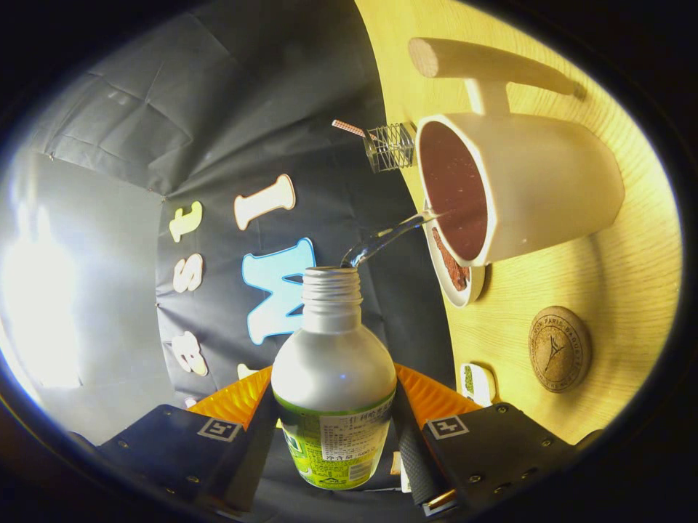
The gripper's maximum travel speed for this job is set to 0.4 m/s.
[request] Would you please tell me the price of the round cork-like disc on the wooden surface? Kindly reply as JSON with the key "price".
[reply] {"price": "cannot tell from the photo"}
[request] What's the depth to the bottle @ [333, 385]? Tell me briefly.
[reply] Close to 8.5 cm.
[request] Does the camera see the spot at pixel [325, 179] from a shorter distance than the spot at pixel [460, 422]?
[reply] no
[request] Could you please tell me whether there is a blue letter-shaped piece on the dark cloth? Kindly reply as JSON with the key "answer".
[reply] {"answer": "yes"}
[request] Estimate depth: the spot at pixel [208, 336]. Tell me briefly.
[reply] Depth: 75.1 cm.
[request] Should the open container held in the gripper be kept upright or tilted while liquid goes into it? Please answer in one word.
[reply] Upright
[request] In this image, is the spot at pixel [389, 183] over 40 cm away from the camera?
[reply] yes
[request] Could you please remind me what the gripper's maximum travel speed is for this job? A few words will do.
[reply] It is 0.4 m/s.
